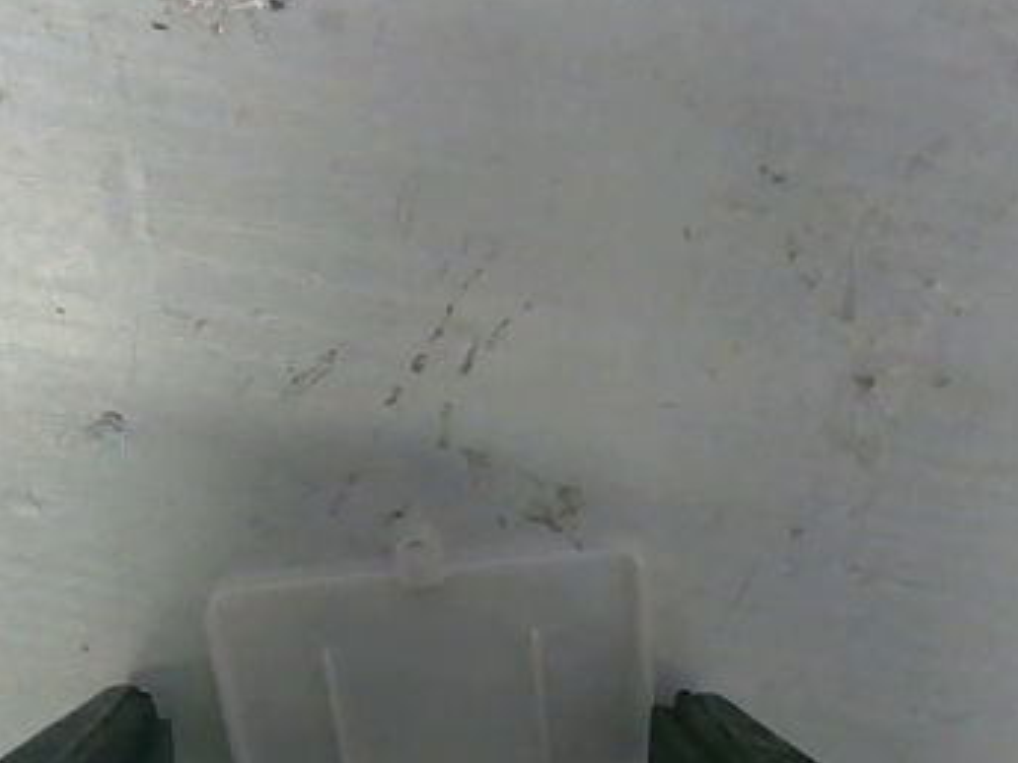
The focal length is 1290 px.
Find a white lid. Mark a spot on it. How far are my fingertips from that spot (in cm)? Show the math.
Where the fingertips would meet: pixel (408, 708), depth ≈ 14.9 cm
White lid: pixel (430, 684), depth ≈ 14.9 cm
Ahead = object depth - fingertip depth = 14.9 - 14.9 = 0.0 cm
Right of the fingertips ≈ 0.3 cm
Down from the fingertips ≈ -0.3 cm
Straight-line distance = √(ahead² + right² + down²) = √(0.0² + 0.3² + (-0.3)²) = 0.4 cm
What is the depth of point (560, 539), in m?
0.141
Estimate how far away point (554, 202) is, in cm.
12.6
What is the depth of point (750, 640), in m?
0.146
